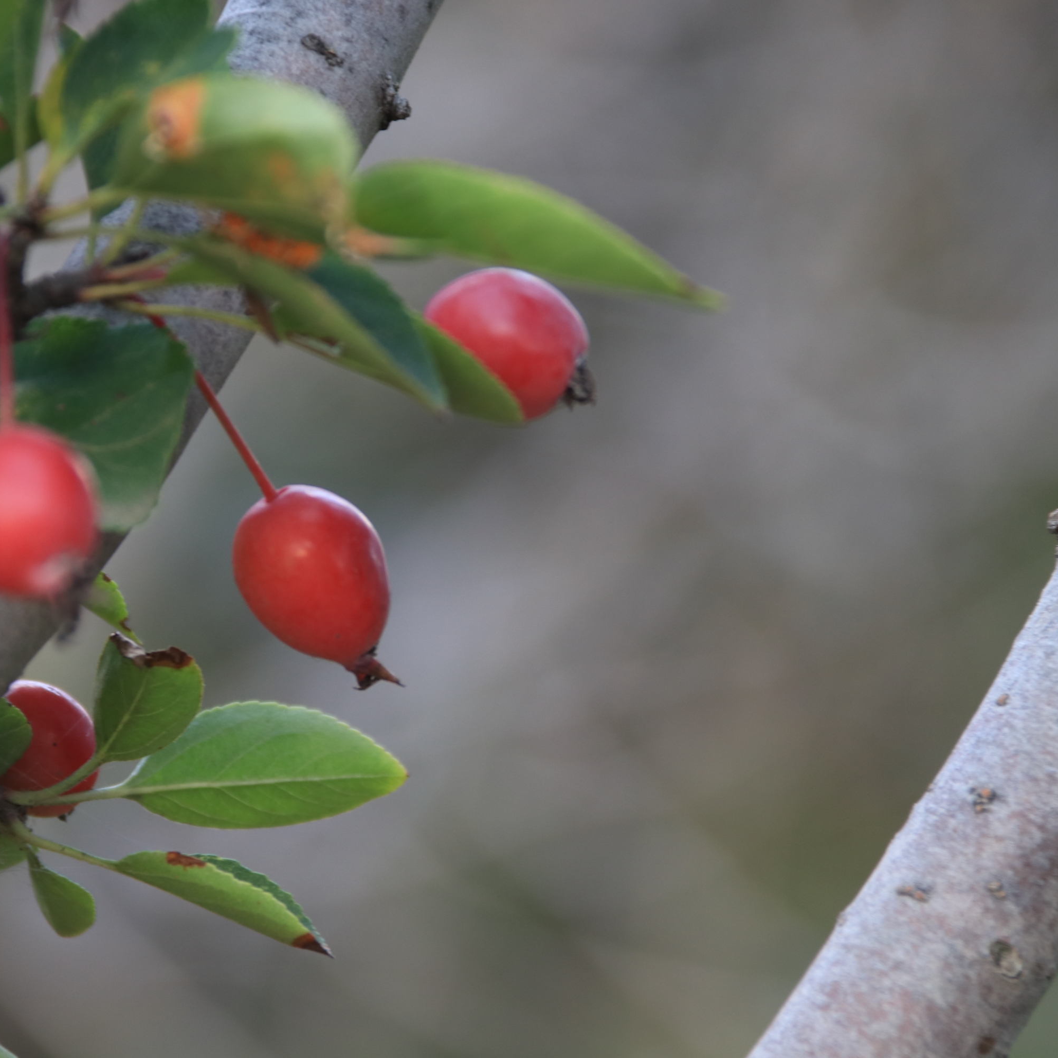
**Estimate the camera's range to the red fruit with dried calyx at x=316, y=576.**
Depth: 15.3cm.

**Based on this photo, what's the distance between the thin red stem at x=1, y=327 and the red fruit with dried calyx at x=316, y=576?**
Approximately 4.8cm.

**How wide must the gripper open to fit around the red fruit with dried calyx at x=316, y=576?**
That'd be about 1.3cm.

